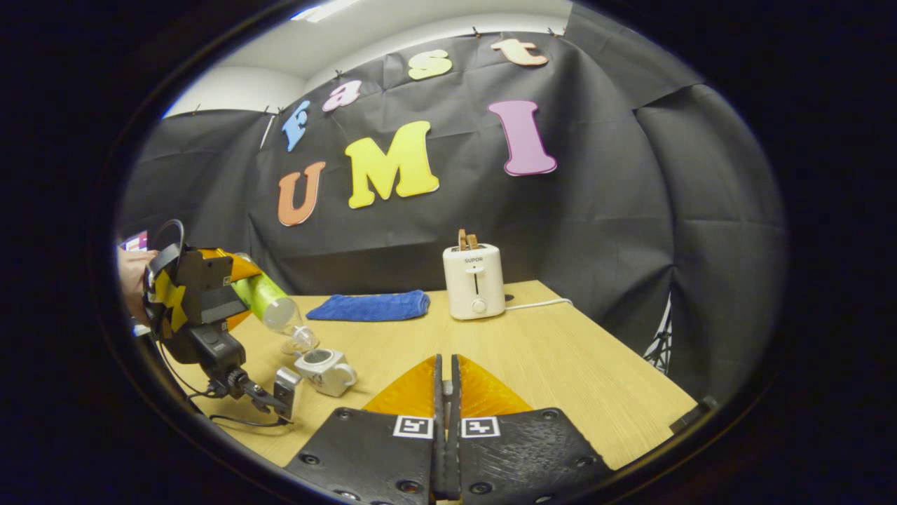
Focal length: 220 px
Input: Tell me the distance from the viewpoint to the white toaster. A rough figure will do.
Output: 46cm
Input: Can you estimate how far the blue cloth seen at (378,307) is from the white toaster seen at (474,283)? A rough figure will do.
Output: 28cm
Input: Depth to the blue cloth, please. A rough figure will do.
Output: 57cm
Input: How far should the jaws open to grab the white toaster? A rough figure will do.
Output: 12cm
